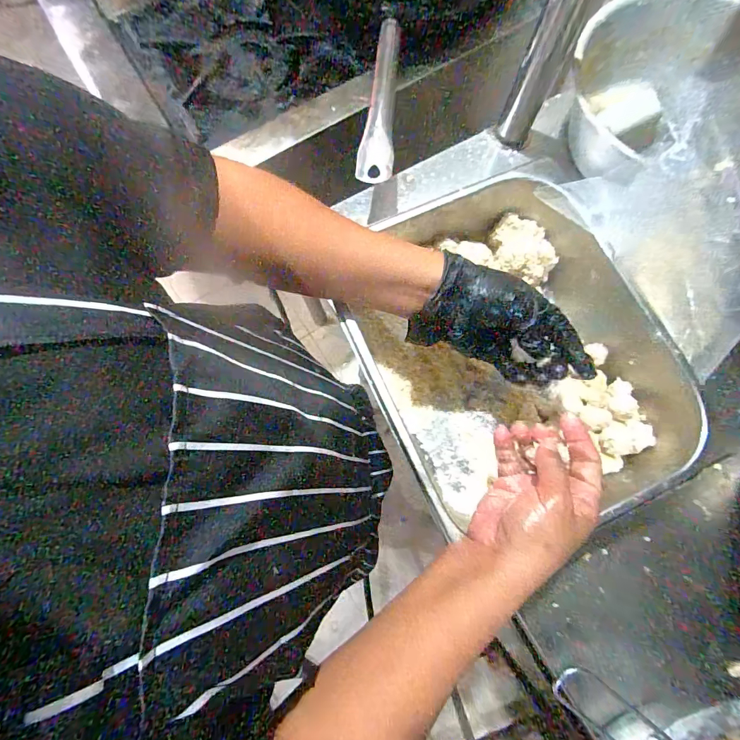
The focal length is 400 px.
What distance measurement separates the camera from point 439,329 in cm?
33.4

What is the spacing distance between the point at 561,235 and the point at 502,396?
0.184 m

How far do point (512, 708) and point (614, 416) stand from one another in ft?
0.919

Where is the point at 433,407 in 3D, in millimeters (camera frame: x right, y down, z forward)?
(69, 41, 435)

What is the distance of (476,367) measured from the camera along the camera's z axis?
0.434m

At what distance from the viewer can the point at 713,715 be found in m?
0.283

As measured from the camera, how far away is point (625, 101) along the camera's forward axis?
0.556 meters

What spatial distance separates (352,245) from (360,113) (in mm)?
364

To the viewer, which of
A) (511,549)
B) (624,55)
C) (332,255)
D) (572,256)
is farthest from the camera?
(624,55)

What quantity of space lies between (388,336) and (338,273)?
11.8 cm

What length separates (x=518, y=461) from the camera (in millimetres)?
333

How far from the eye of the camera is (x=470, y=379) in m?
0.437

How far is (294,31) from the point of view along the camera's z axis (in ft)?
1.957

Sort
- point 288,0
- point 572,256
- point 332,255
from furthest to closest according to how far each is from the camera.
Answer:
point 288,0 → point 572,256 → point 332,255

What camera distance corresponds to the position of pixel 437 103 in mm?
626

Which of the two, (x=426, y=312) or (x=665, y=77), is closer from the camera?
(x=426, y=312)

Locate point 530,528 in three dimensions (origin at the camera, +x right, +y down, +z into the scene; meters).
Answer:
(0.109, 0.107, 0.269)

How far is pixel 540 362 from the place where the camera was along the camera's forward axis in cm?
34.3

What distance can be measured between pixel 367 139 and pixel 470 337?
0.779 ft

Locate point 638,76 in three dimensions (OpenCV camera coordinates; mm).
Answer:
(363, -398, 541)

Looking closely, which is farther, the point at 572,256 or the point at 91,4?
the point at 91,4

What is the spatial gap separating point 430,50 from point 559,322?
0.483 m

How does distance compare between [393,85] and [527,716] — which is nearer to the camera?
[527,716]
